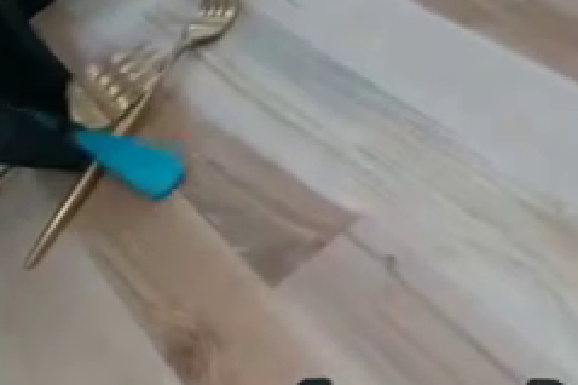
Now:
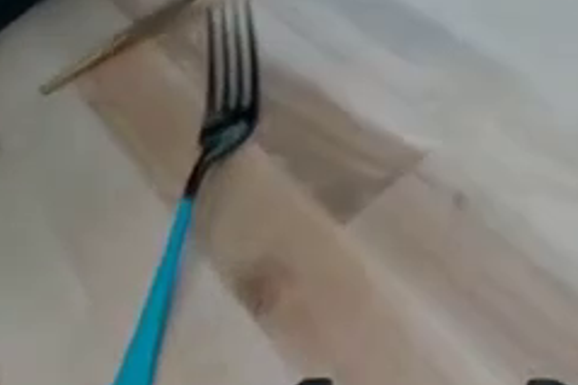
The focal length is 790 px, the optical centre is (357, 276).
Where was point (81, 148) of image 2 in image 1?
[15, 207]
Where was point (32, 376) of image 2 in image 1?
out of view
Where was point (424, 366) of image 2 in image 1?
out of view
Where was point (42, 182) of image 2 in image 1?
out of view
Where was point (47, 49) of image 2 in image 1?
out of view
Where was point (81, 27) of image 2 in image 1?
hidden
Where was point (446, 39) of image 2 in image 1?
[379, 98]
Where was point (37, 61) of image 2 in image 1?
out of view
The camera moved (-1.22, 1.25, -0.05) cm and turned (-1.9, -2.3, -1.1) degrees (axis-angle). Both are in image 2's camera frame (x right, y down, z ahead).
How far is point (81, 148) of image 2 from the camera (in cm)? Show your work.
Same point in image 1: (15, 207)
Lens distortion: small
With the camera's turn undone = (15, 207) rotated by (1.9, 2.3, 1.1) degrees = (53, 176)
Disparity in x = 53 - 81 = -28 px
Pixels from centre = 53 - 357 = -304 px
Depth = (focal length × move right - pixels from centre × move ahead) / disparity = (790 × (-1.22) - (-304) × (-0.05)) / (-28) = (-963.8 - 15.2) / (-28) = -979 / (-28) = 35.0 cm
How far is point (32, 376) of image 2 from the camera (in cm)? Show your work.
Same point in image 1: out of view, so can't triangulate
Depth ≈ 28.4 cm
